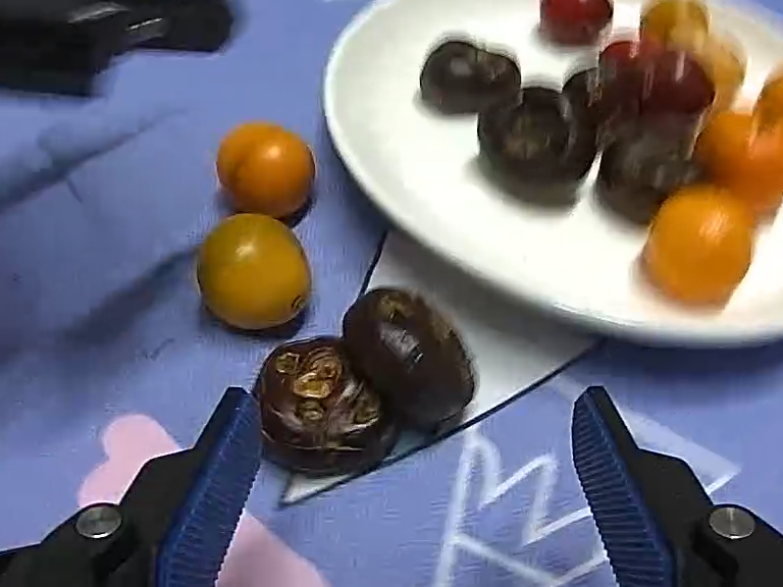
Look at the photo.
Which vertical edge of the frame is the closest one to the orange @ (700, 242), right or left?
A: left
B: right
Answer: B
If the orange @ (700, 242) and the dark brown wrinkled fruit @ (406, 348) got mixed up and traded places, where would the dark brown wrinkled fruit @ (406, 348) sit relative to the orange @ (700, 242) afterward, left or right?
A: left
B: right
Answer: B
